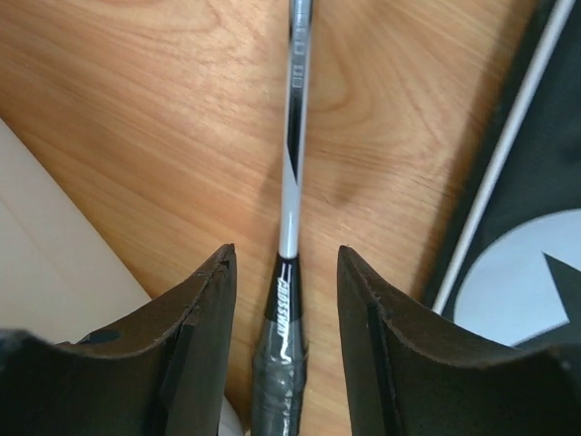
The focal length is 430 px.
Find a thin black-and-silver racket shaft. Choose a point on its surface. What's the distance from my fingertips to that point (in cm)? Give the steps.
Where the fingertips would meet: at (286, 253), depth: about 14.9 cm
Thin black-and-silver racket shaft: at (281, 357), depth: about 17.9 cm
Forward = object depth - fingertip depth = 17.9 - 14.9 = 3.0 cm
Right of the fingertips: about -0.2 cm
Down from the fingertips: about 4.7 cm
Total distance = sqrt(forward^2 + right^2 + down^2) = sqrt(3.0^2 + (-0.2)^2 + 4.7^2) = 5.6 cm
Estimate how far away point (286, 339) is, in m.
0.18
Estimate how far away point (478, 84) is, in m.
0.14
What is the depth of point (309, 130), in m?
0.15
